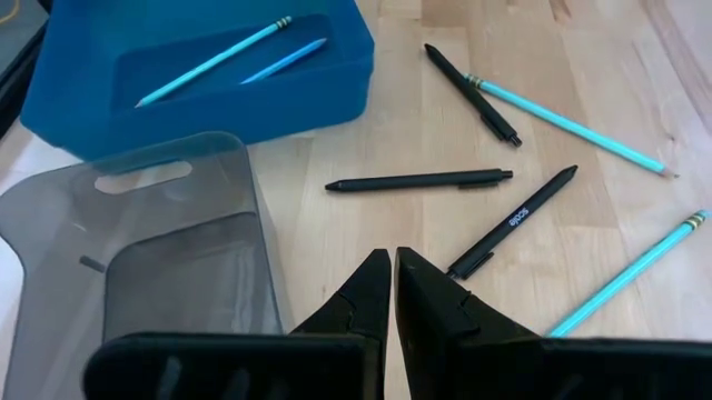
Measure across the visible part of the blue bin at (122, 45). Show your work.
Physical size ≈ 24.9 cm
Opposite edges: (32, 80), (368, 80)
Size in the image = 368 - 32 = 336 px
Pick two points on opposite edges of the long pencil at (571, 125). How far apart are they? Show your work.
Physical size ≈ 18.7 cm
Opposite edges: (465, 75), (675, 176)
Size in the image = sqrt((675 - 465)^2 + (176 - 75)^2) = 233 px
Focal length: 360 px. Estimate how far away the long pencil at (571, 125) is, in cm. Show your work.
Depth = focal length * physical size / size in the image = 360 * 18.7 / 233 = 28.9 cm
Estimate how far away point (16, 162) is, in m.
0.313
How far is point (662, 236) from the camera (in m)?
0.253
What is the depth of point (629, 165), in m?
0.285
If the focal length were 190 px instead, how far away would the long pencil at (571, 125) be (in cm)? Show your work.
Depth = focal length * physical size / size in the image = 190 * 18.7 / 233 = 15.2 cm
